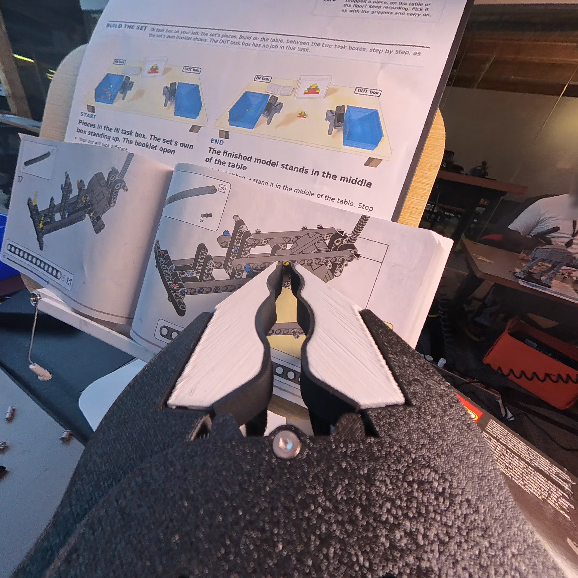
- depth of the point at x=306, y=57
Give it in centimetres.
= 16.3
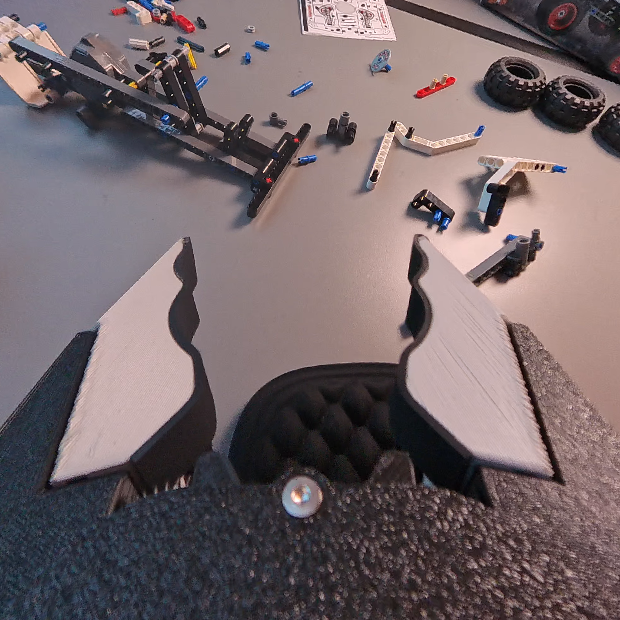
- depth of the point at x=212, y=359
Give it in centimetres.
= 19.9
